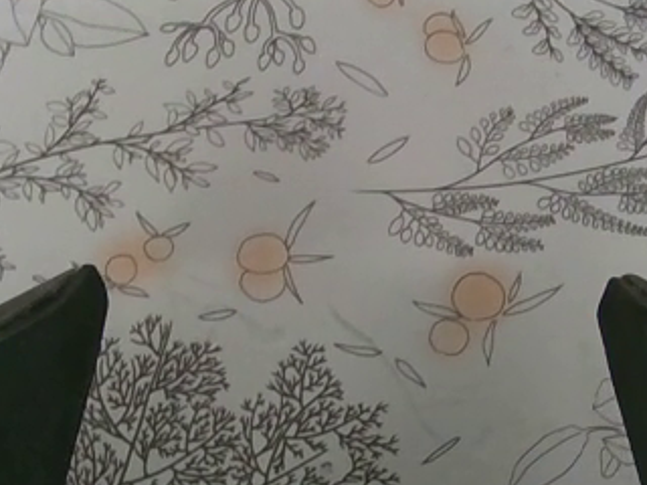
the spot at column 550, row 49 depth ... 18.7 centimetres.
the spot at column 195, row 257 observed depth ... 17.4 centimetres.
the spot at column 245, row 154 distance to camera ... 18.0 centimetres.
the spot at column 593, row 156 distance to camera ... 18.1 centimetres.
est. distance the spot at column 245, row 154 to the spot at column 403, row 393 ... 6.3 centimetres.
camera range to the spot at column 265, row 178 ... 17.9 centimetres.
the spot at column 403, row 393 depth from viewpoint ... 16.8 centimetres.
